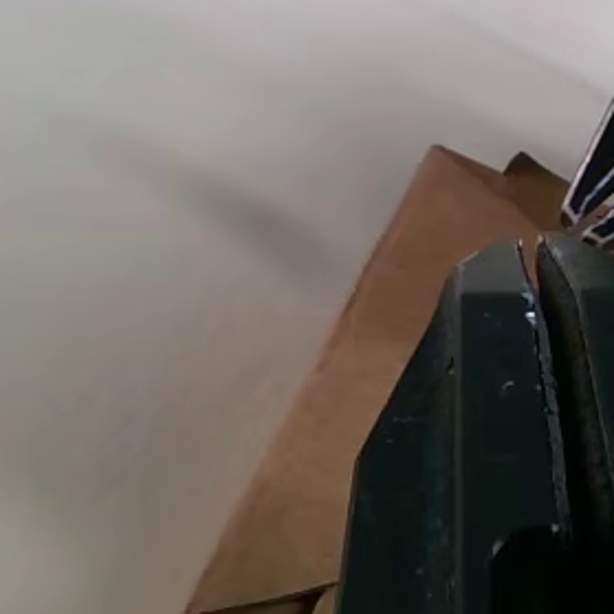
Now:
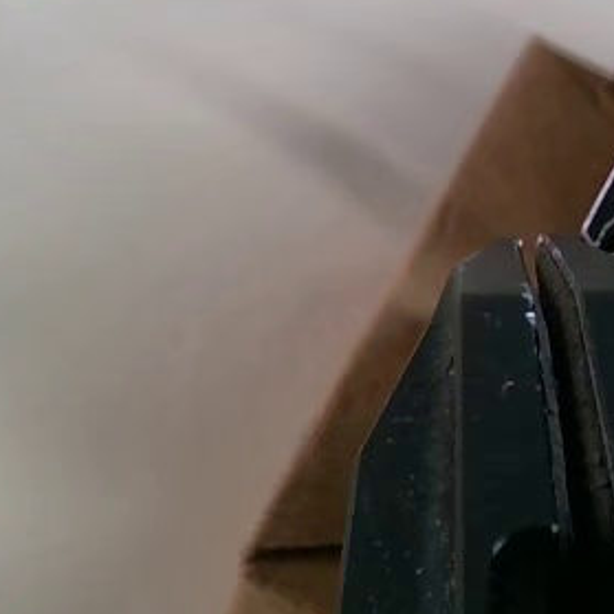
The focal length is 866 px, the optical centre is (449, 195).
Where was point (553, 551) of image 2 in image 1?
on the gripper
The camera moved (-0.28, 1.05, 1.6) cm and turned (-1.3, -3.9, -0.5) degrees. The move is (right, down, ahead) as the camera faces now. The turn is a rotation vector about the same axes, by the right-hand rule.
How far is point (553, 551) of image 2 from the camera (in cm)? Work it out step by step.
Match in image 1: it moves with the camera, so can't triangulate
Depth: about 5.8 cm
